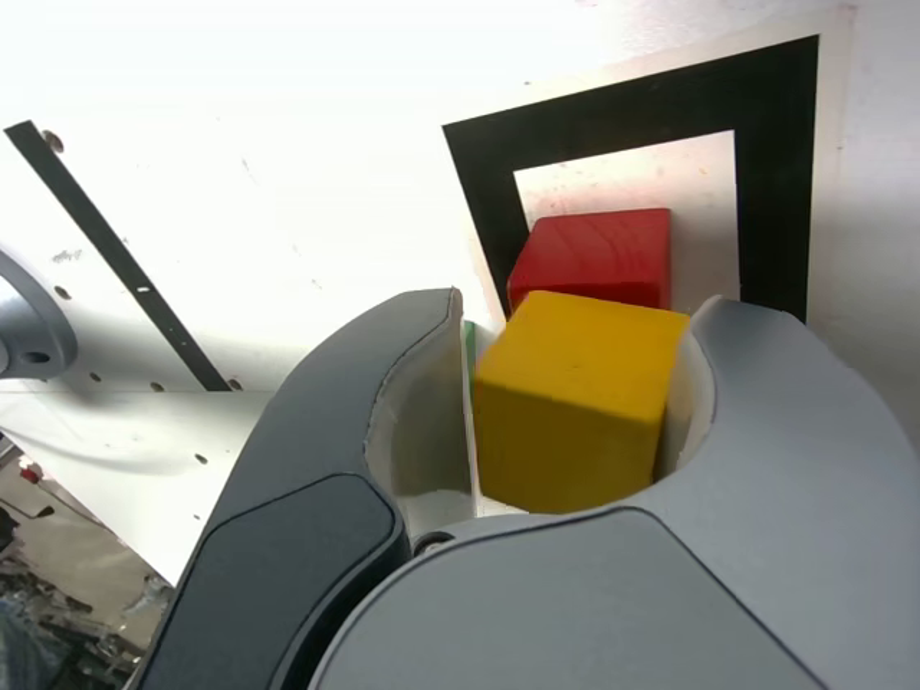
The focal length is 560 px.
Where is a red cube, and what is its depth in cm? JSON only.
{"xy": [611, 258], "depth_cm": 14.9}
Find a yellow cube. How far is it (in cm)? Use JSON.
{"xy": [569, 384], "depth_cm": 10.9}
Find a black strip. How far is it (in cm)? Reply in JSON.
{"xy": [23, 135], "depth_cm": 23.0}
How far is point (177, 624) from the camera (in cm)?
6.1
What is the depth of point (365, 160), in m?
0.186
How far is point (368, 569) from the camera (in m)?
0.064
